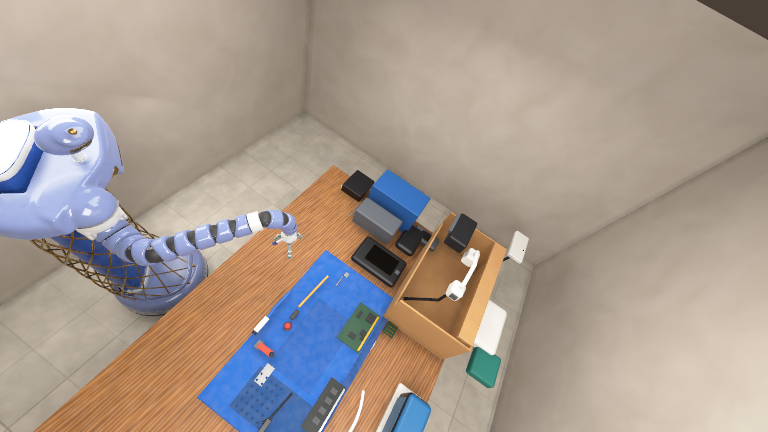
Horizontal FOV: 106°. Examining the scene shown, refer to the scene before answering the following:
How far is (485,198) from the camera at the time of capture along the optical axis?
3.15m

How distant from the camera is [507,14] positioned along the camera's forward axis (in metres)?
2.03

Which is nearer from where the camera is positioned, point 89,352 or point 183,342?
point 183,342

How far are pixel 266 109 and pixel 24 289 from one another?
2.31 metres

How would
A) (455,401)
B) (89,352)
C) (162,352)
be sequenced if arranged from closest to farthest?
(162,352)
(89,352)
(455,401)

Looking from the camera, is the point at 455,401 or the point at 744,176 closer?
the point at 744,176

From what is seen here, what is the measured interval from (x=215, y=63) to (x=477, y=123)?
2218 millimetres

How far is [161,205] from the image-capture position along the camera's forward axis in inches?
101.43

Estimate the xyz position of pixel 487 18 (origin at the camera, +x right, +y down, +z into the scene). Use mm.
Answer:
(750, -1432, 2099)

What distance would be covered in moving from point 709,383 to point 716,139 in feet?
5.14

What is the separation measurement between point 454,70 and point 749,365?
7.929 feet

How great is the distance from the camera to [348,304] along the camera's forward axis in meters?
1.85

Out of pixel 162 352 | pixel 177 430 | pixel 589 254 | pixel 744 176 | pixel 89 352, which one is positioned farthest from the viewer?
pixel 589 254

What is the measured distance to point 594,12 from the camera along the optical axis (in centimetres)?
180.3

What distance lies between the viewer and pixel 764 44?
1.55 meters

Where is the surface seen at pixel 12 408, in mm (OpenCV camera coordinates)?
(-2188, 1134, 1706)

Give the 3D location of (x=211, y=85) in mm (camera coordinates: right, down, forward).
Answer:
(-1380, -1044, 2317)

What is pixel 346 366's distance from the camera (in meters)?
1.66

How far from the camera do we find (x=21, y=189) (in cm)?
109.8

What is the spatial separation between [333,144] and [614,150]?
276.6 cm

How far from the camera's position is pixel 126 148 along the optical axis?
6.655ft

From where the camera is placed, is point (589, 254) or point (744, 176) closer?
point (744, 176)

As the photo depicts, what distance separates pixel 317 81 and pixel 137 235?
2.58 m
